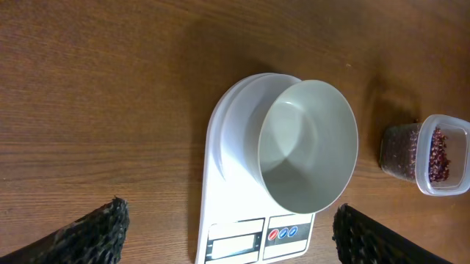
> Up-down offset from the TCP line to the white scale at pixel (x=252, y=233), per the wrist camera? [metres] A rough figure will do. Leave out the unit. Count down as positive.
+0.15
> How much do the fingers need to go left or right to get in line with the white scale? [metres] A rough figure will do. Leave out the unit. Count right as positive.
+0.02
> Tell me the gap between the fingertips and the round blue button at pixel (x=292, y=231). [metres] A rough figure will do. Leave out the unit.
0.23
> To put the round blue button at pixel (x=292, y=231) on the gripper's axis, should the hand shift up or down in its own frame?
down
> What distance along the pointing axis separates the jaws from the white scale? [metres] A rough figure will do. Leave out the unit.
0.12
